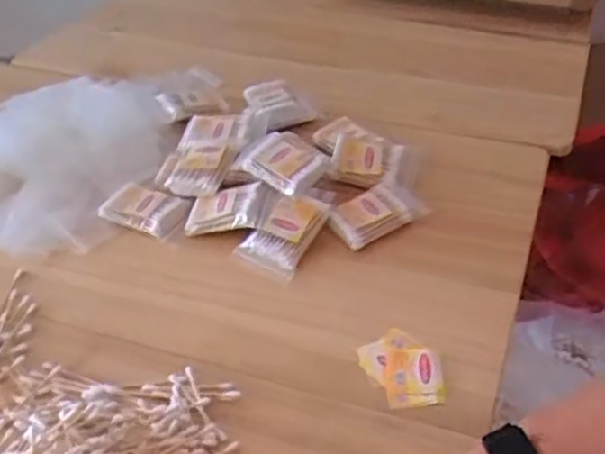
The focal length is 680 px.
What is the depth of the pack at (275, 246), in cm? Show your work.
Edges: (316, 188), (267, 270)
Physical size: about 9.2 cm
Size in the image = sqrt((316 - 267)^2 + (270 - 188)^2) = 96 px
Distance from the camera = focal length * physical size / size in the image = 680 * 9.2 / 96 = 65.2 cm
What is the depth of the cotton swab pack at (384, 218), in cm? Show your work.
Edges: (335, 233), (412, 193)
Physical size: about 8.7 cm
Size in the image = sqrt((412 - 335)^2 + (233 - 193)^2) = 87 px
Distance from the camera = focal length * physical size / size in the image = 680 * 8.7 / 87 = 68.0 cm
